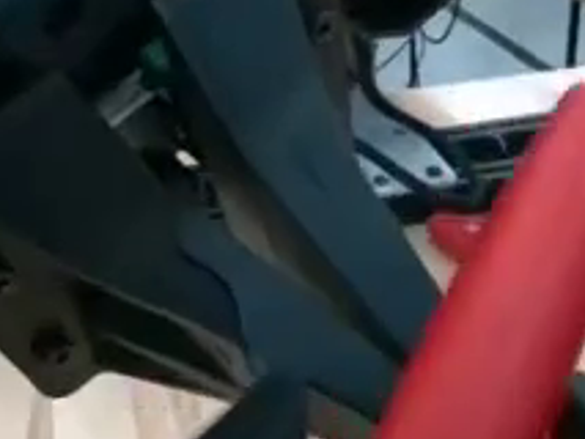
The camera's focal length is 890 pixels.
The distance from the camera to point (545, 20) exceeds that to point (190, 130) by 3210 millimeters.
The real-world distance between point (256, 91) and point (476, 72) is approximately 2925 millimeters.
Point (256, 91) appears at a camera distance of 123 millimeters.
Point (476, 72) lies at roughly 2943 millimeters from the camera.
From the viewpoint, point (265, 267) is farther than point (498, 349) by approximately 36 millimeters.
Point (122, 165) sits 118 millimeters from the camera.
